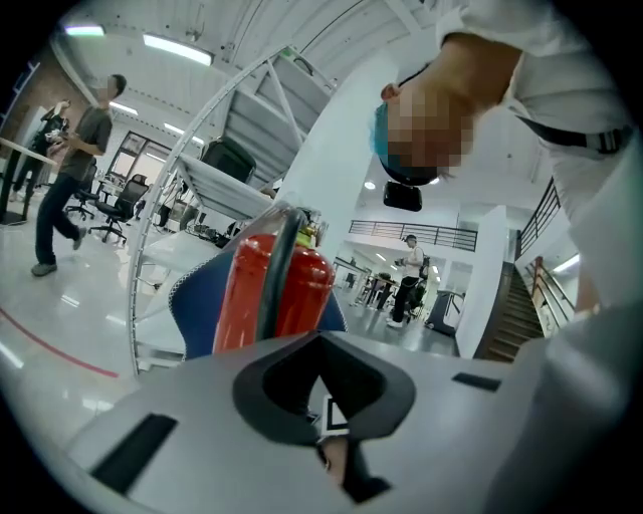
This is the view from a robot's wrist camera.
Prompt: What is the Euclidean distance between pixel <205, 239> and pixel <384, 217>?
A) 4.4 ft
B) 21.3 ft
C) 12.6 ft
D) 7.4 ft
Response: B

Prompt: What is the Euclidean distance between pixel <436, 265> and pixel <399, 241>?
A) 5.5 ft
B) 11.6 ft
Response: A

Prompt: What is the Euclidean distance between pixel <427, 211> and pixel <215, 187>?
A) 21.1 ft
B) 42.3 ft
C) 84.5 ft
Response: A

Prompt: Pixel <233, 204> — depth?
A) 6.5 ft
B) 3.4 ft
Response: B

Prompt: Find out if pixel <205, 239> is farther than 2 ft from the camera
A) Yes
B) No
Response: A

Prompt: I'd like the distance from the camera to pixel <215, 187>.
A) 2.4 ft
B) 1.6 ft
Response: A

Prompt: the camera and pixel <384, 217> more than 30 ft apart?
A) No
B) Yes
Response: A

Prompt: Depth estimate for pixel <399, 241>, please.
A) 18.1 ft
B) 8.8 ft
C) 12.6 ft
Response: A

